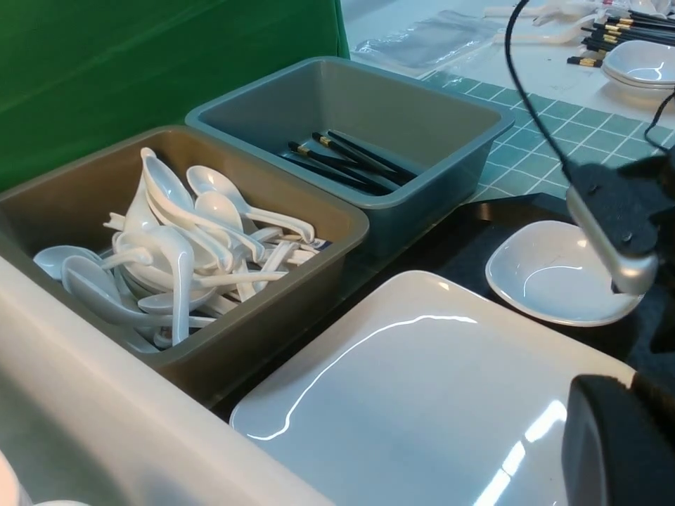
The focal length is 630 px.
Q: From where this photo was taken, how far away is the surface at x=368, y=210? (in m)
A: 0.555m
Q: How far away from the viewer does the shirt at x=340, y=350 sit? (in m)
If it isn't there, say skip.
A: skip
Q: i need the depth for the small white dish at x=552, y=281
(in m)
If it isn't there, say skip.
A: 0.562m
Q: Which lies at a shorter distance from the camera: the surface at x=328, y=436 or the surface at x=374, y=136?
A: The surface at x=328, y=436
